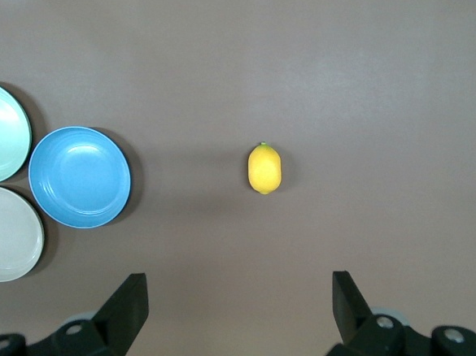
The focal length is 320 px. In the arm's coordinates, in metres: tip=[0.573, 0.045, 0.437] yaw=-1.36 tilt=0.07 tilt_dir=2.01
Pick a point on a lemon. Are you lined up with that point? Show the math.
Lemon: at (264, 158)
Where the gripper would land: (267, 168)
Offset right in the picture ≈ -0.006 m
Offset up in the picture ≈ 0.016 m
Picture right, in the arm's axes = (cos(yaw), sin(yaw)) = (cos(-1.36), sin(-1.36)) = (0.209, -0.978)
Picture up, in the arm's axes = (-sin(yaw), cos(yaw)) = (0.978, 0.209)
Move = offset right × picture right + offset up × picture up = -0.006 × (0.209, -0.978) + 0.016 × (0.978, 0.209) = (0.014, 0.009) m
New position = tip + move = (0.573, 0.045) + (0.014, 0.009) = (0.587, 0.054) m
Distance to move = √(0.014² + 0.009²) = 0.017 m
Lined up (within 0.02 m)? 0.017 < 0.02, so yes
